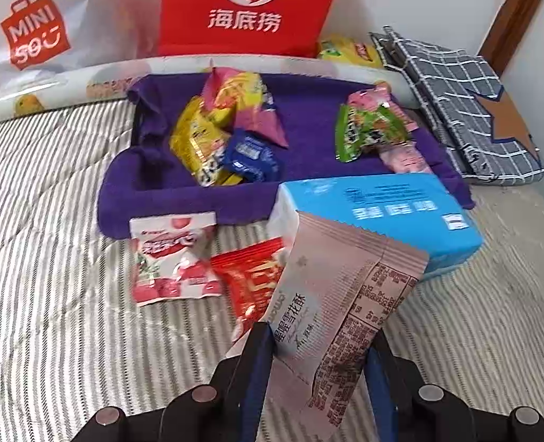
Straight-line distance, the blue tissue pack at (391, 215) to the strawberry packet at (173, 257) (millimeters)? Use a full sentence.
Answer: The direct distance between the blue tissue pack at (391, 215) and the strawberry packet at (173, 257) works out to 156 mm.
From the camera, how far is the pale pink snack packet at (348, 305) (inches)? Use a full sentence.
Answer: From where the picture was taken, the pale pink snack packet at (348, 305) is about 4.0 in away.
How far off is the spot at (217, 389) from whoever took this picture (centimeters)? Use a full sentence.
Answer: The distance between the lens and the spot at (217, 389) is 7.5 cm.
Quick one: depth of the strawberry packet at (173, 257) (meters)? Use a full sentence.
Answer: From the lens, the strawberry packet at (173, 257) is about 0.216 m away.
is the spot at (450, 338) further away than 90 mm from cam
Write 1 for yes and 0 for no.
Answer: 1
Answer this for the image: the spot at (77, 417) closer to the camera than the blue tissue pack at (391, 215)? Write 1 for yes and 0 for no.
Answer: 1
